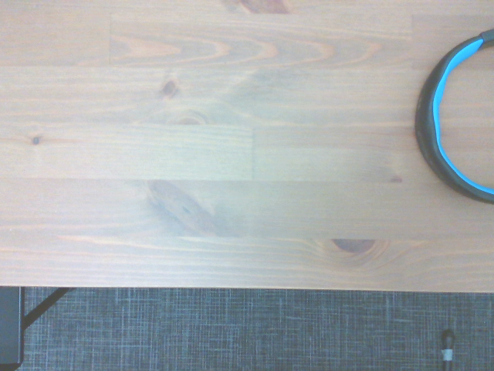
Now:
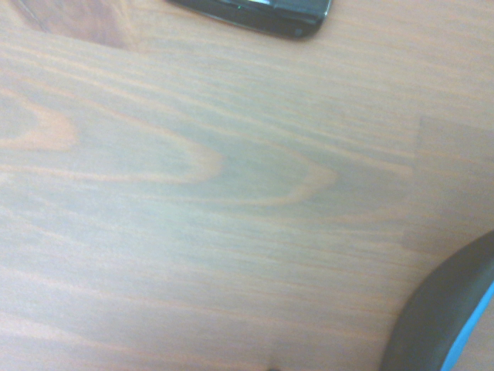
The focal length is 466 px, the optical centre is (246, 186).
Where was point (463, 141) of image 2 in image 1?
[432, 22]
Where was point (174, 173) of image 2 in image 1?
[316, 57]
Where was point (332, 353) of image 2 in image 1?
[390, 115]
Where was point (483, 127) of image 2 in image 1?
[440, 14]
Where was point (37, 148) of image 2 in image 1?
[264, 57]
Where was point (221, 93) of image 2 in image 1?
[328, 22]
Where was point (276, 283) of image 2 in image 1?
[363, 92]
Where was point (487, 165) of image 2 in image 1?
[444, 29]
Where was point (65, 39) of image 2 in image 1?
[266, 14]
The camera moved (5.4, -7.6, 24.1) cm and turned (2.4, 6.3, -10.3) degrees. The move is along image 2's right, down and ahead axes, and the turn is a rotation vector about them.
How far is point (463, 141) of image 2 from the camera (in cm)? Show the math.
In image 1: (432, 22)
Lens distortion: small
With the camera's turn undone = (432, 22) rotated by (-2.4, -6.3, 10.3) degrees = (396, 79)
Parallax in x = 396 - 463 = -67 px
Pixels from centre = 396 - 246 = 150 px
Depth = (focal length * move right - pixels from centre * move ahead) / parallax = (466 * 5.4 - 150 * 24.1) / (-67) = (2516.4 - 3615) / (-67) = -1098.6 / (-67) = 16.4 cm
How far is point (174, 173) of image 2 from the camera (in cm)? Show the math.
In image 1: (316, 57)
Lens distortion: small
With the camera's turn undone = (316, 57) rotated by (-2.4, -6.3, 10.3) degrees = (284, 89)
Parallax in x = 284 - 174 = 110 px
Pixels from centre = 284 - 246 = 38 px
Depth = (focal length * move right - pixels from centre * move ahead) / parallax = (466 * 5.4 - 38 * 24.1) / 110 = (2516.4 - 915.8) / 110 = 1600.6 / 110 = 14.6 cm
